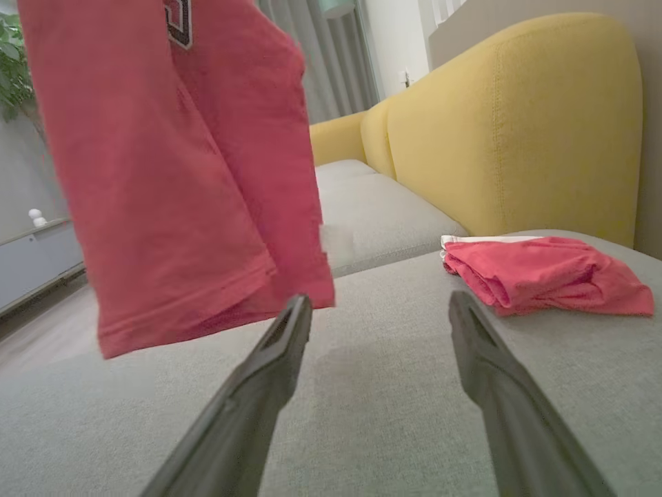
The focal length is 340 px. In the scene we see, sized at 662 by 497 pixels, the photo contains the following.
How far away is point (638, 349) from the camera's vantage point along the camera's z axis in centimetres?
21.2

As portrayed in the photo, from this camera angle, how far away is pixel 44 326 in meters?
2.05

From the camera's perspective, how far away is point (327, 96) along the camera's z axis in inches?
135.61

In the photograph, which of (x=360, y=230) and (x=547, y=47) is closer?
(x=547, y=47)

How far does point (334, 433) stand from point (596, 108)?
64.6 centimetres

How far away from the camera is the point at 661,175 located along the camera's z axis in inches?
21.43

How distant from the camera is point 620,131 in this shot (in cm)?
53.9

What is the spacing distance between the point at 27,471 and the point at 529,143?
74.7 cm

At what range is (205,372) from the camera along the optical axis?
0.35 metres

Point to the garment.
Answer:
(168, 172)

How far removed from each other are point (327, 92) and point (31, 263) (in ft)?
8.83

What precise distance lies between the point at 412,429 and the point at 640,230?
719mm

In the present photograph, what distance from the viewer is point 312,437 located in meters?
0.24

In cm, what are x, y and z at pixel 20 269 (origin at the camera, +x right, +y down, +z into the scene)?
(-187.0, 13.2, 222.8)

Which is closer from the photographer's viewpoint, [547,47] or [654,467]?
[654,467]

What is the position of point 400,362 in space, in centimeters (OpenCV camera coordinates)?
(5.9, 9.7, 27.8)

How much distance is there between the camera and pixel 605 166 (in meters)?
0.56

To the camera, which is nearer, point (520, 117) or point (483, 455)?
point (483, 455)
